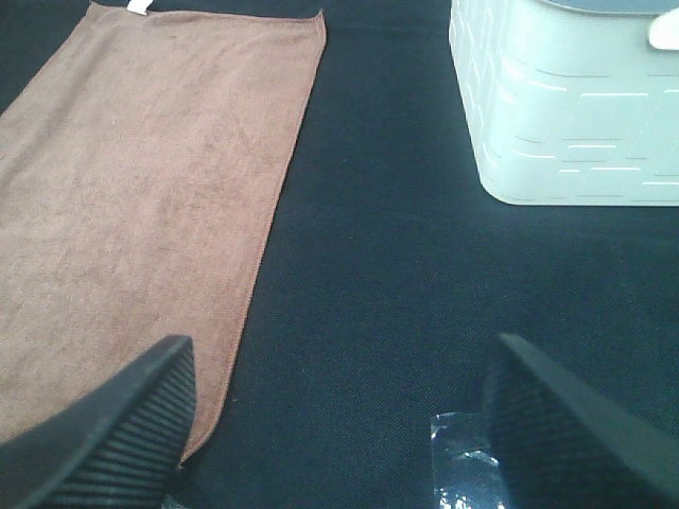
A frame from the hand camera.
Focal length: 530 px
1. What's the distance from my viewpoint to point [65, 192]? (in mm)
493
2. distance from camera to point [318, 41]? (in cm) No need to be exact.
67
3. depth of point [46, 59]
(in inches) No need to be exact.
25
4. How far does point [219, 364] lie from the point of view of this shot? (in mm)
387
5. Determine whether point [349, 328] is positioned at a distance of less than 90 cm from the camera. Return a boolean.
True
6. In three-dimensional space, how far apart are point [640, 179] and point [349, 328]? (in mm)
287
